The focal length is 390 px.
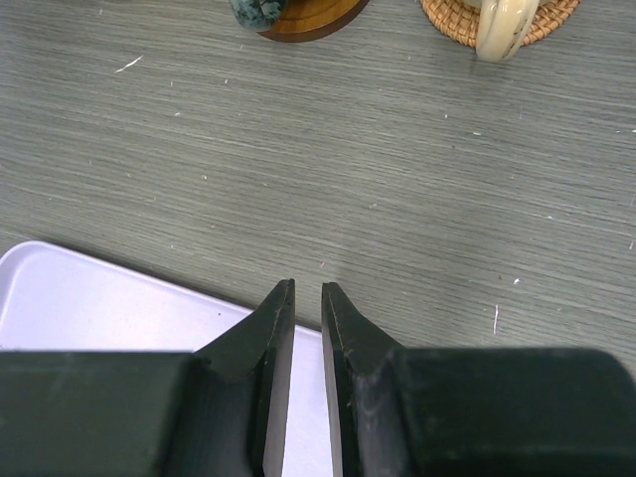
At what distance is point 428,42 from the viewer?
0.814 ft

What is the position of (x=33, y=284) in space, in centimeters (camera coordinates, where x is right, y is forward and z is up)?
(-20.7, 28.6, -3.1)

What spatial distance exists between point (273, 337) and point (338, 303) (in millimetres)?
31

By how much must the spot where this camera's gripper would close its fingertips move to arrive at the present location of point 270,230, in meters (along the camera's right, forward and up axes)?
(-0.025, 0.106, 0.026)

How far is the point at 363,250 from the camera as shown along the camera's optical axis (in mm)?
241

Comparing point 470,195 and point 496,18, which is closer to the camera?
point 496,18

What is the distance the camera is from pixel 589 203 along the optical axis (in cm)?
21.8

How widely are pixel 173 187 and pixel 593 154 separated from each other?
0.26m

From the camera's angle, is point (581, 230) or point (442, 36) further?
point (442, 36)

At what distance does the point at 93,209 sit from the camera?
28.5 centimetres

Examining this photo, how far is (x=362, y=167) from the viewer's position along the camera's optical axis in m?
0.25

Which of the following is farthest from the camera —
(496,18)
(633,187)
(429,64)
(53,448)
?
(429,64)

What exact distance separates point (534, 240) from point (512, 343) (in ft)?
0.20

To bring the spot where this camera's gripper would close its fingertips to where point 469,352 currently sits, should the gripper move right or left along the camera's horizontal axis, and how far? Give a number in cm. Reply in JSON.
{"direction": "right", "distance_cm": 1.6}

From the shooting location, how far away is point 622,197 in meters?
0.21

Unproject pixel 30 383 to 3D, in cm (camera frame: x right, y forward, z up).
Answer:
(-2.4, 3.2, -1.2)

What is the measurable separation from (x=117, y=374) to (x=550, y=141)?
0.26 metres

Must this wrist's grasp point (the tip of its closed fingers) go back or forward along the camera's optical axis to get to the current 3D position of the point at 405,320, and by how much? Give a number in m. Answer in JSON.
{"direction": "forward", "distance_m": 0.082}

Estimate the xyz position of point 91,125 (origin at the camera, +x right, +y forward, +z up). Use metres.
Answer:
(-0.168, 0.294, 0.089)

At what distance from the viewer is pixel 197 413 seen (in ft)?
0.13

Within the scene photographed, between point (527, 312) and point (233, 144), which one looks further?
point (233, 144)

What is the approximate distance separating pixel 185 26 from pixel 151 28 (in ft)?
0.09

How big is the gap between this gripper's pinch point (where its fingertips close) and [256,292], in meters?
0.11

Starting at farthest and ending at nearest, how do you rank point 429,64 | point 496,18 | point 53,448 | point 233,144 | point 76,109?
point 76,109 → point 233,144 → point 429,64 → point 496,18 → point 53,448

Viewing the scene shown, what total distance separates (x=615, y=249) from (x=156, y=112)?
307 mm

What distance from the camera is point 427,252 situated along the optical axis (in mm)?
233

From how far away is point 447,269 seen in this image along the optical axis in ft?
0.76
